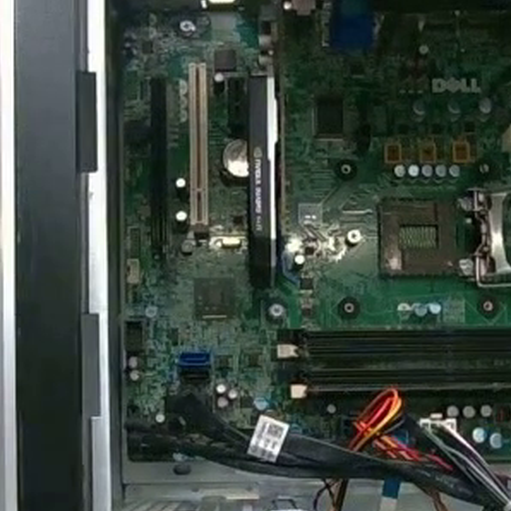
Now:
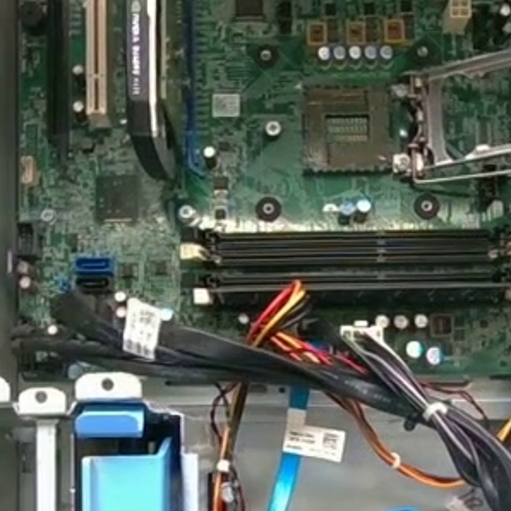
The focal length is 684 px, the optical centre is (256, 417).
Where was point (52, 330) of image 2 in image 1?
[160, 418]
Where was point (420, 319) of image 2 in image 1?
[486, 409]
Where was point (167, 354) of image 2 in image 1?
[287, 458]
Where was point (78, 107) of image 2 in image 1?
[180, 216]
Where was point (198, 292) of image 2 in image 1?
[294, 388]
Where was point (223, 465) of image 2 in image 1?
out of view
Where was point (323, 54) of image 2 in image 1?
[399, 171]
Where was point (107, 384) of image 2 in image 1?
out of view
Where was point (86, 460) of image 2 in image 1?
out of view
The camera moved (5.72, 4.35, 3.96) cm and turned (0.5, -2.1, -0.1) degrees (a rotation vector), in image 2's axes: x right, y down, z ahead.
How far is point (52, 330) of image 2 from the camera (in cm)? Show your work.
In image 1: (160, 418)
Lens distortion: small
With the camera's turn undone = (160, 418) rotated by (-0.5, 2.1, 0.1) degrees = (185, 424)
Shift in x = 185 - 52 = 133 px
Pixels from centre = 185 - 256 = -71 px
Depth = (focal length * move right - pixels from centre * move ahead) / shift = (684 * 5.72 - (-71) * 3.96) / 133 = (3912.48 - (-281.16)) / 133 = 4193.64 / 133 = 31.5 cm
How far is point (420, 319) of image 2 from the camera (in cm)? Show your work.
In image 1: (486, 409)
Lens distortion: small
With the camera's turn undone = (486, 409) rotated by (-0.5, 2.1, 0.1) degrees = (514, 415)
Shift in y = 415 - 319 = 96 px
Pixels from centre = 415 - 417 = -2 px
Depth = (focal length * move down - pixels from centre * move ahead) / shift = (684 * 4.35 - (-2) * 3.96) / 96 = (2975.4 - (-7.92)) / 96 = 2983.32 / 96 = 31.1 cm
